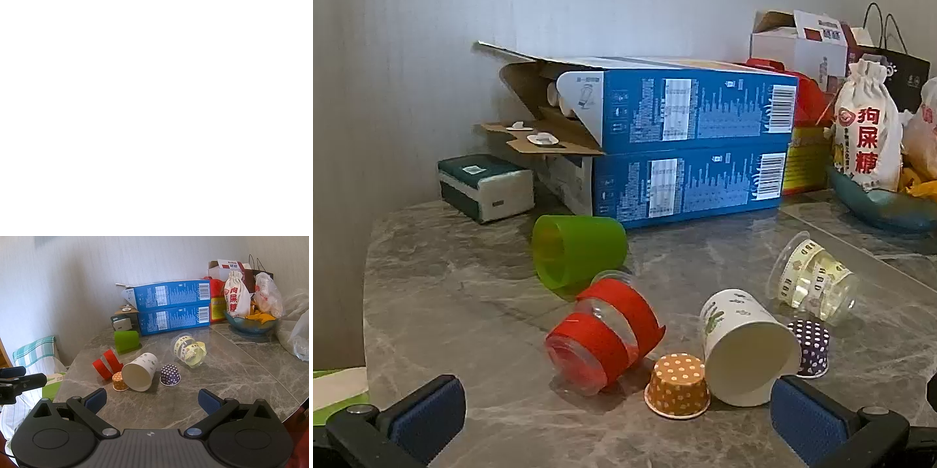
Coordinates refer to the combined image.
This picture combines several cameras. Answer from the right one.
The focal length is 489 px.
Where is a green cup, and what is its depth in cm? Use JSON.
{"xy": [579, 253], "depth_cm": 47.7}
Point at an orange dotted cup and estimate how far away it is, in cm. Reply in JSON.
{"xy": [679, 384], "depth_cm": 33.0}
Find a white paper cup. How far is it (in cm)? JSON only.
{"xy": [744, 354], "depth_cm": 33.0}
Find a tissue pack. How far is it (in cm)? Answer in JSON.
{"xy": [486, 188], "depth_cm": 63.1}
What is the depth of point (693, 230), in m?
0.643
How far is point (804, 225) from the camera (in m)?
0.666
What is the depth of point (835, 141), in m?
0.665
